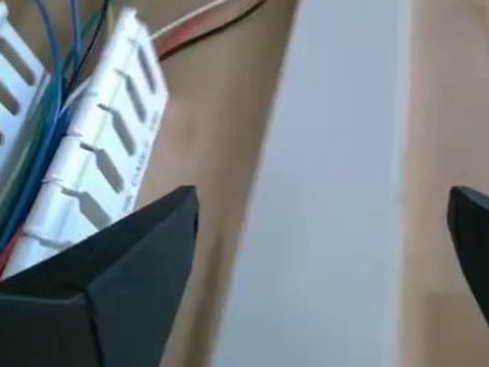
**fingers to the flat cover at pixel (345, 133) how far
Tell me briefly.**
Something like 0.067 metres.

